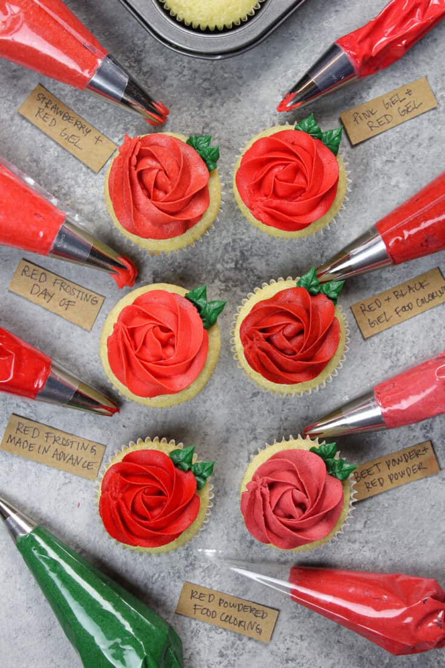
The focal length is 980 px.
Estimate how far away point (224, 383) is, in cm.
59.5
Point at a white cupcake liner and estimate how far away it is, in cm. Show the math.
Location: (350, 503)
Edge pixels: (283, 438), (327, 544)
Size in the image = √((327 - 283)² + (544 - 438)²) = 115 px
Actual size ≈ 6.8 cm
Distance = focal length · actual size / size in the image = 980 · 6.8 / 115 = 57.9 cm
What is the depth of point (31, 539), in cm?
57.1
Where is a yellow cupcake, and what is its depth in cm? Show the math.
Location: (160, 342)
Edge pixels: (127, 295), (188, 400)
Size in the image = √((188 - 127)² + (400 - 295)²) = 121 px
Actual size ≈ 6.6 cm
Distance = focal length · actual size / size in the image = 980 · 6.6 / 121 = 53.5 cm
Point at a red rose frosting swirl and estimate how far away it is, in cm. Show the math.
Location: (158, 186)
Edge pixels: (143, 137), (174, 235)
Size in the image = √((174 - 143)² + (235 - 137)²) = 103 px
Actual size ≈ 5.7 cm
Distance = focal length · actual size / size in the image = 980 · 5.7 / 103 = 54.2 cm
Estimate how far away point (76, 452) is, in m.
0.594
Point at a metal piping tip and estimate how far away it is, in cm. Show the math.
Location: (91, 253)
Edge pixels: (57, 234), (135, 277)
Size in the image = √((135 - 57)² + (277 - 234)²) = 89 px
Actual size ≈ 5.1 cm
Distance = focal length · actual size / size in the image = 980 · 5.1 / 89 = 56.2 cm
